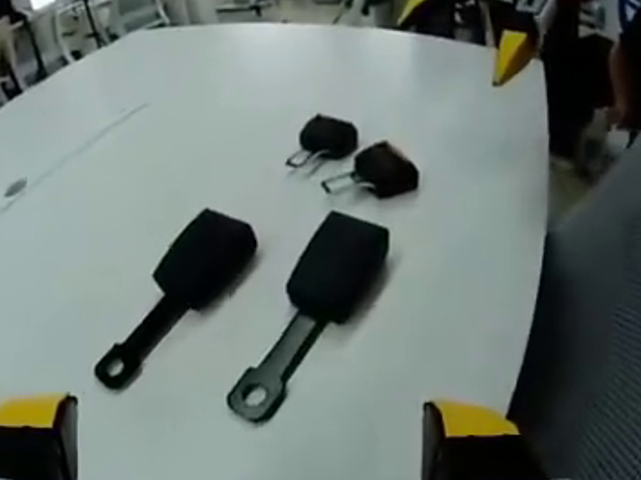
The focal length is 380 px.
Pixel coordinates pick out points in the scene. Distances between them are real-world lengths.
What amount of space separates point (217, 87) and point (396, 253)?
1.325 ft

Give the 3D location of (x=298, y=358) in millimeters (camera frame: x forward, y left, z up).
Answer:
(240, 12, -76)

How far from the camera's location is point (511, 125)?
0.426 meters

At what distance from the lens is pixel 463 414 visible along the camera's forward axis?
10.1 cm

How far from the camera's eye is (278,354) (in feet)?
0.788

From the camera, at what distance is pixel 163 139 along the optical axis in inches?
17.47

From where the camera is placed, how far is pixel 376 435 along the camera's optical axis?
20.7cm

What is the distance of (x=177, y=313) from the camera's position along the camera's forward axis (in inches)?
10.39

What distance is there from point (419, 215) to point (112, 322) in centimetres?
26.9

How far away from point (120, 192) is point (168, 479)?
1.000ft

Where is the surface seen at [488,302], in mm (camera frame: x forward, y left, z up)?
(264, -126, -46)

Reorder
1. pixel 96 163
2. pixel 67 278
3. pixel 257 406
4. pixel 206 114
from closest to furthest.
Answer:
pixel 257 406
pixel 67 278
pixel 96 163
pixel 206 114

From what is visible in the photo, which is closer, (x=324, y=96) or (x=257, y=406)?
(x=257, y=406)

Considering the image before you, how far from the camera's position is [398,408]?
0.716 ft

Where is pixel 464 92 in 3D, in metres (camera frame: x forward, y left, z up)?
(0.487, -0.211, 0.199)

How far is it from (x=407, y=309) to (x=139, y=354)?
0.191 meters

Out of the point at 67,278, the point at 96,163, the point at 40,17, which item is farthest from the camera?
the point at 40,17

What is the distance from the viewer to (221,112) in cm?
48.1

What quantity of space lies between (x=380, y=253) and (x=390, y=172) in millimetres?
97

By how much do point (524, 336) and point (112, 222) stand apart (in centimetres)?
37.8

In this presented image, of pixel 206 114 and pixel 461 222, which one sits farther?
pixel 206 114

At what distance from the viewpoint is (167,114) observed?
19.46 inches

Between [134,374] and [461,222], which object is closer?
[134,374]
